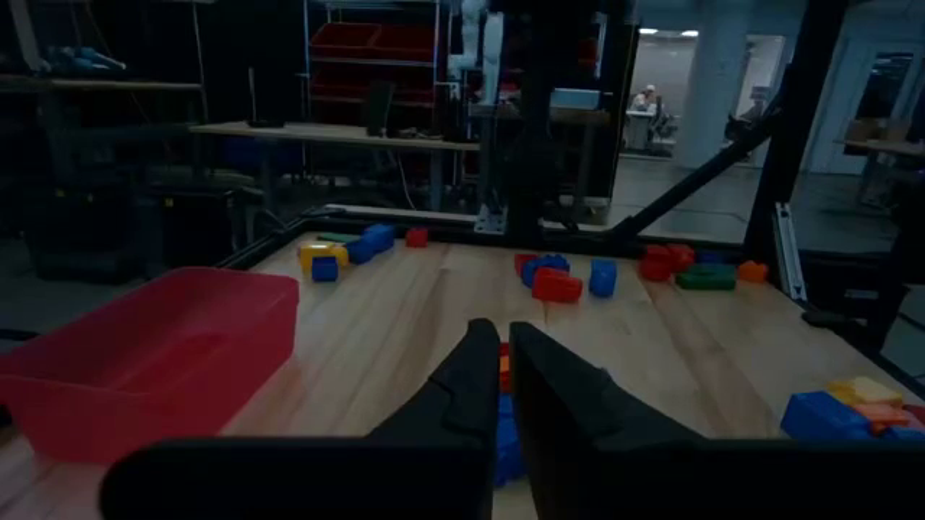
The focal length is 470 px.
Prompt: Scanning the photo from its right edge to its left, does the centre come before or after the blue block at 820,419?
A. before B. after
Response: B

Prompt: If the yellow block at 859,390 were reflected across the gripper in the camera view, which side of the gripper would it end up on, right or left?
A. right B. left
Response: B

